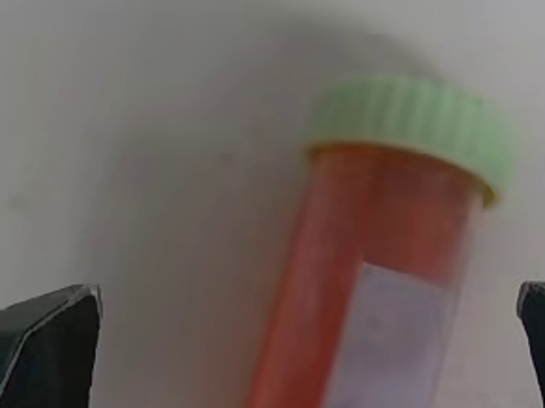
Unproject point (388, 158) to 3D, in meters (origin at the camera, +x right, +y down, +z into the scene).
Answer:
(0.019, -0.007, 0.122)

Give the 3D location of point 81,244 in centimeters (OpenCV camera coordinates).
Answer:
(-3.4, 0.7, 12.8)

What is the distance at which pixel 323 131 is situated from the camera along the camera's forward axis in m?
0.13

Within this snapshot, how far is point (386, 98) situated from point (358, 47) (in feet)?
0.07

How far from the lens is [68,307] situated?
86mm

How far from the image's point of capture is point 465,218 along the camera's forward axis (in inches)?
4.92

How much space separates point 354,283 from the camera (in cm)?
11.7

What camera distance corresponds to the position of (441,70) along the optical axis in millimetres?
144

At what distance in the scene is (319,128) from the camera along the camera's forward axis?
0.422ft

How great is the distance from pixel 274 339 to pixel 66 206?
0.04m

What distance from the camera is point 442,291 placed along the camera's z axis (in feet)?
0.40

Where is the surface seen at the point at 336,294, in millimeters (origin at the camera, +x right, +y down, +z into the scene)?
(10, 15, 118)

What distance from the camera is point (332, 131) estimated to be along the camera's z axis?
12.5 centimetres

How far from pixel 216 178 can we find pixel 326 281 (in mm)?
30

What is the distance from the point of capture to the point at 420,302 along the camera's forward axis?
11.8cm
